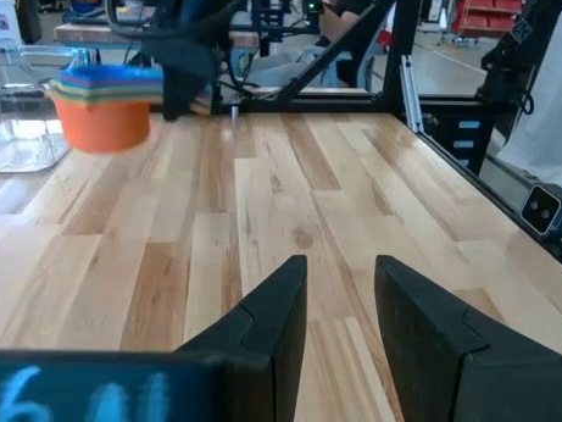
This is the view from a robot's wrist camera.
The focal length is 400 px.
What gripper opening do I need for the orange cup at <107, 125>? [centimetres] 4.9
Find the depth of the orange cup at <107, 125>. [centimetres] 36.7
